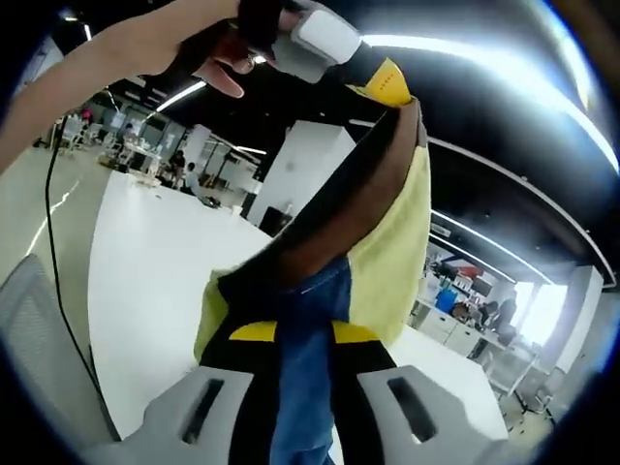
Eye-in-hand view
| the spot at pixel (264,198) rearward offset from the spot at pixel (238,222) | 1.90 meters |
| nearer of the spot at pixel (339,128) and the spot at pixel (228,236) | The spot at pixel (228,236) |
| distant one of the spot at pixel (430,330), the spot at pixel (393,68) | The spot at pixel (430,330) |
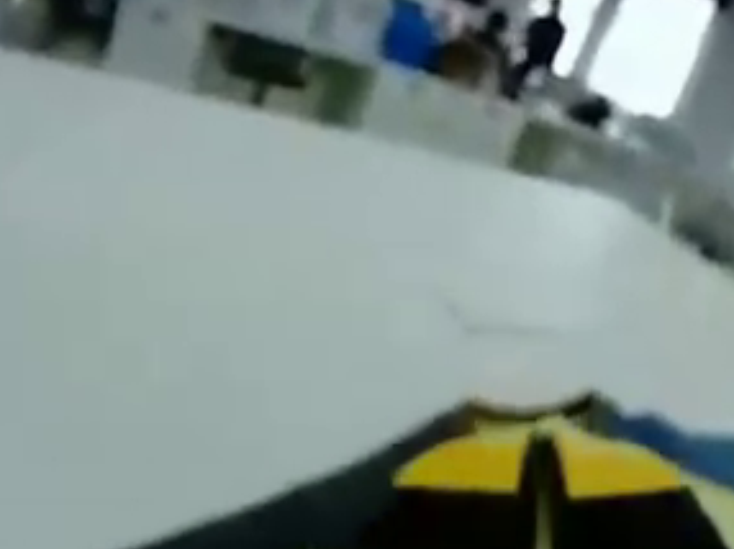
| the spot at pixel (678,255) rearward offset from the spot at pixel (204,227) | 0.46 meters |
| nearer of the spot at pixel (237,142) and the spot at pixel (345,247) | The spot at pixel (345,247) |
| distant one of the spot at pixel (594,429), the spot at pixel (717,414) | The spot at pixel (717,414) |
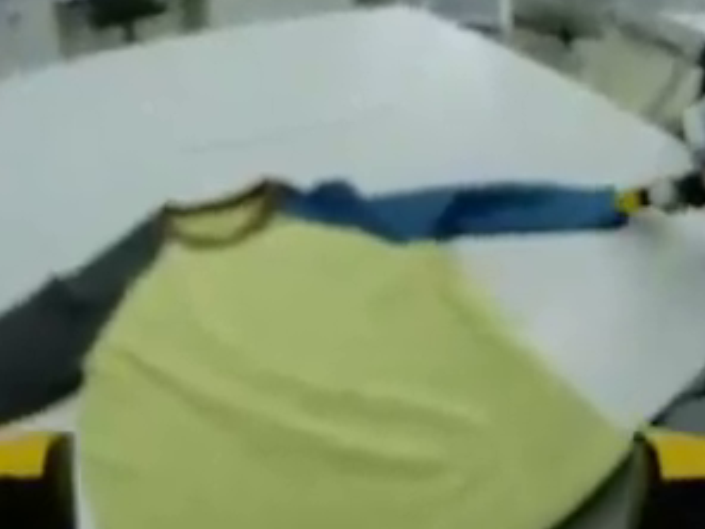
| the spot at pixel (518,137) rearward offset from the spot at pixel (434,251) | 0.22 meters |
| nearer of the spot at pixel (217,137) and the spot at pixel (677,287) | The spot at pixel (677,287) |
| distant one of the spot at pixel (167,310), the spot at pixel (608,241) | The spot at pixel (608,241) |
